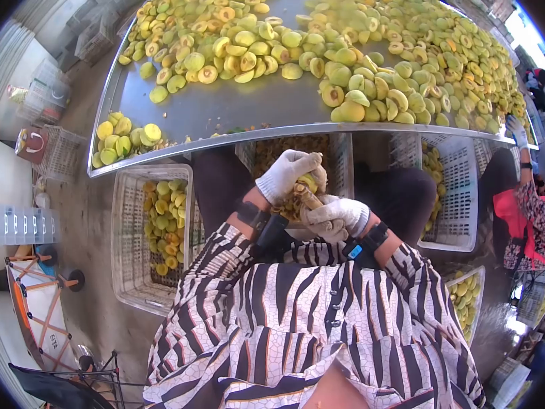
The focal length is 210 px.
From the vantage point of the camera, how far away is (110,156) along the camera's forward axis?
46.1 cm

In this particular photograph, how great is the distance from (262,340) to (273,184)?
0.26 metres

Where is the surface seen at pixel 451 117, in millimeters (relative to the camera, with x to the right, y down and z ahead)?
(631, -308, 483)

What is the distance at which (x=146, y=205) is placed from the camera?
2.708ft

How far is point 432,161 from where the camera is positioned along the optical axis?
0.77m

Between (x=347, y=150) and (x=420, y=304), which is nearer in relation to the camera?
(x=420, y=304)

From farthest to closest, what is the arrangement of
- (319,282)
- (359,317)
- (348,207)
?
(348,207), (319,282), (359,317)

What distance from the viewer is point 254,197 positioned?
0.39m

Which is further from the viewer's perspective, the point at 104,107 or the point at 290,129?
the point at 104,107

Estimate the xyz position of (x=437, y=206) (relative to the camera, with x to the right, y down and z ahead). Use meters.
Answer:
(0.808, 0.008, 0.791)

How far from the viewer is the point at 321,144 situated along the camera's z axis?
2.764 feet

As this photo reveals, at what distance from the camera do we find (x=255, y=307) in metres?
0.24

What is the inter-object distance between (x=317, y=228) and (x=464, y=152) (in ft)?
2.93

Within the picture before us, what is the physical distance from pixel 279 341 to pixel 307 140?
75.1 centimetres

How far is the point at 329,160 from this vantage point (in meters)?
0.79

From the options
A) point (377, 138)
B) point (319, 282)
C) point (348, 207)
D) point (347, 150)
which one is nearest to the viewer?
point (319, 282)

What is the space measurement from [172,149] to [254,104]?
0.24 m

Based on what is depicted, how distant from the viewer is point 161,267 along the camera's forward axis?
32.86 inches

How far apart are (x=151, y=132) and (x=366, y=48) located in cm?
72.3

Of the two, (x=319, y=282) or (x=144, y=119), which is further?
(x=144, y=119)

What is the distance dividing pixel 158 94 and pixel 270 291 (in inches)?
24.20

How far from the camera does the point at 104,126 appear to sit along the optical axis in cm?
45.6

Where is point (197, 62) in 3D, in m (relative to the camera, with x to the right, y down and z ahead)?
(-0.205, -0.395, 0.456)
